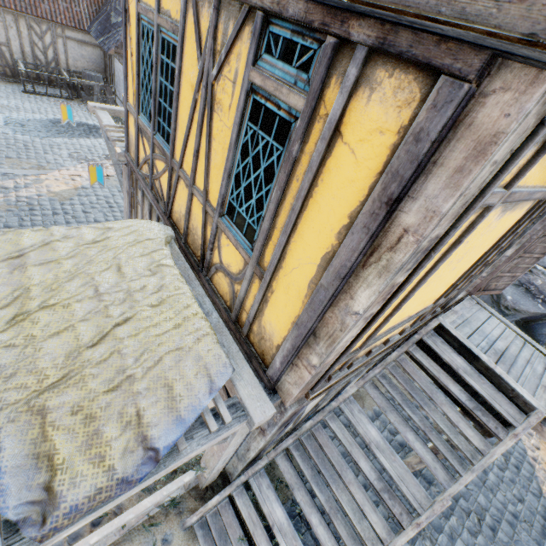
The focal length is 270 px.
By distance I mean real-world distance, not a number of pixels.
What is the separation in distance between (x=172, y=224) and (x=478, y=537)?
8.05 meters

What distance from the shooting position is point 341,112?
1.65 meters

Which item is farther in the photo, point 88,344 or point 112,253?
point 112,253

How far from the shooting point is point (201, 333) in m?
2.95

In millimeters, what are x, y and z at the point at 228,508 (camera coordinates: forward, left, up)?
(4113, 675, -3554)

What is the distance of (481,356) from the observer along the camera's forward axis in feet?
14.1

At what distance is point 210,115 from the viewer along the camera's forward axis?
9.25 ft

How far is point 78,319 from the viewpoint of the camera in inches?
104

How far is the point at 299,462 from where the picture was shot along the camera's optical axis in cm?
416

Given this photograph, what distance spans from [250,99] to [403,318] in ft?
9.31

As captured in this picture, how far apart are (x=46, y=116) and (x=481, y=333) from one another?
1770 centimetres

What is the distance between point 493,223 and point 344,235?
1502 millimetres

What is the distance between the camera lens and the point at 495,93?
1146mm

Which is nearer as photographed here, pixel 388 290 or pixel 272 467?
pixel 388 290

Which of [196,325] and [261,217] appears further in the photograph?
[196,325]

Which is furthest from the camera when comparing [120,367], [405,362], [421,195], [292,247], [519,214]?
[405,362]

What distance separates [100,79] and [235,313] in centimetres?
1874

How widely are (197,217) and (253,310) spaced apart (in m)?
1.55

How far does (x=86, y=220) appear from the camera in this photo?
8195mm

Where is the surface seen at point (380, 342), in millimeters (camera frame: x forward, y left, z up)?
(3543, -1390, -902)

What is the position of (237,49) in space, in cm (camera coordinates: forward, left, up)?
(233, 30, 190)

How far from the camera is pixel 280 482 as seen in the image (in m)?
4.84

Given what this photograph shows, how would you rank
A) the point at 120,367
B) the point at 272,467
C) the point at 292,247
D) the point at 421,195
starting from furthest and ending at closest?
the point at 272,467
the point at 120,367
the point at 292,247
the point at 421,195
